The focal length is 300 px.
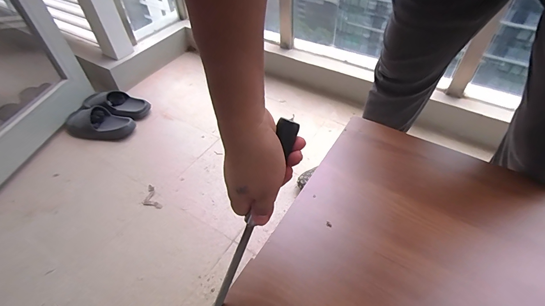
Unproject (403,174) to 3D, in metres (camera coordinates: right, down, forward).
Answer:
(0.228, 0.037, 0.519)

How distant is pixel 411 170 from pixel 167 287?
2.085 feet

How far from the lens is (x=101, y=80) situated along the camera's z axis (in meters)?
1.206

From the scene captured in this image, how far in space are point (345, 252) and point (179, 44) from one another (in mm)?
1340

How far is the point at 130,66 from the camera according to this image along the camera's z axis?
49.00 inches

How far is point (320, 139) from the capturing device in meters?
1.109

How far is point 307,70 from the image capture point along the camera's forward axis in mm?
1201

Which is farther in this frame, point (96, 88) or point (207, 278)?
point (96, 88)

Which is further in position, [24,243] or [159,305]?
[24,243]

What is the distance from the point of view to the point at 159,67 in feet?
4.531

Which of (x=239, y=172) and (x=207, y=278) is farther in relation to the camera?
(x=207, y=278)

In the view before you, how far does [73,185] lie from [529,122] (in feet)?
3.797

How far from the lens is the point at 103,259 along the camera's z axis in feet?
2.610

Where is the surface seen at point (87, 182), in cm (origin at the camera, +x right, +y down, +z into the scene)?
(-60.0, 9.7, 96.8)

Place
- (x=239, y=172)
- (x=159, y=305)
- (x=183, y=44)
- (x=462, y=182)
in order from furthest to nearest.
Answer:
(x=183, y=44) → (x=159, y=305) → (x=462, y=182) → (x=239, y=172)

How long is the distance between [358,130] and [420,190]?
15.5 centimetres

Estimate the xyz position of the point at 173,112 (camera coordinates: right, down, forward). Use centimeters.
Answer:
(-40.2, -16.6, 121.3)

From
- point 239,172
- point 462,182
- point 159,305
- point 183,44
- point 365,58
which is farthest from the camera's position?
point 183,44

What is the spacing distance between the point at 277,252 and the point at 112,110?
0.998 meters

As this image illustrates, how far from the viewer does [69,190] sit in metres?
0.953

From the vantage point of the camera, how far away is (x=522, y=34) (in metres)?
0.743

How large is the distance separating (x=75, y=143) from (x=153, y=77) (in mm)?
439

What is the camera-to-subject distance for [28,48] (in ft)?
4.350
